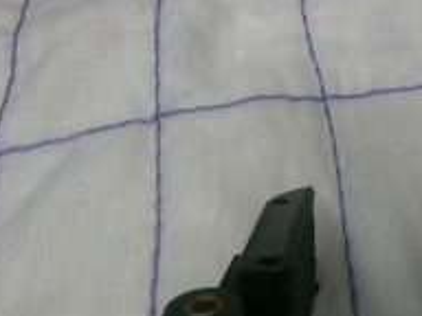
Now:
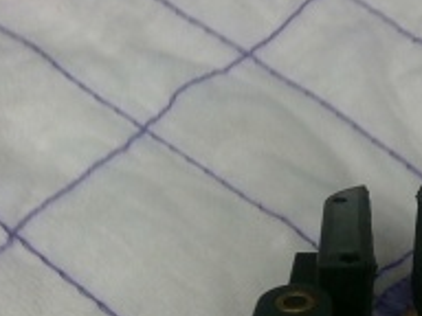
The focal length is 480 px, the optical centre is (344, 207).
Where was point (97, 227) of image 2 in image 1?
out of view
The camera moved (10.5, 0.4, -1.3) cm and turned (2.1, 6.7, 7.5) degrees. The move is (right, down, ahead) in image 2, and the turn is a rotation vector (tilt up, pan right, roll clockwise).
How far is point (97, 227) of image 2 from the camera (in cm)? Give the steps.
In image 1: out of view, so can't triangulate
Depth ~ 13.1 cm
